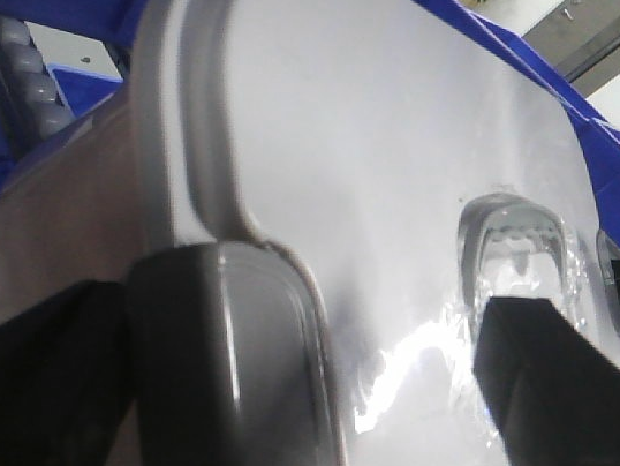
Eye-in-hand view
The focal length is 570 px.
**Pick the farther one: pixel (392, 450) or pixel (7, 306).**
The more distant is pixel (7, 306).

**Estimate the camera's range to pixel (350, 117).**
About 14.4cm from the camera.

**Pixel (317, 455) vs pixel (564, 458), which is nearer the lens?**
It looks like pixel (564, 458) is nearer.

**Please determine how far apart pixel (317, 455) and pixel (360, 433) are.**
Best guess: 1.7cm.

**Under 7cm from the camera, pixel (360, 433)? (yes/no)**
No

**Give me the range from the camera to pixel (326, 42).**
The camera is 13.9cm from pixel (326, 42).

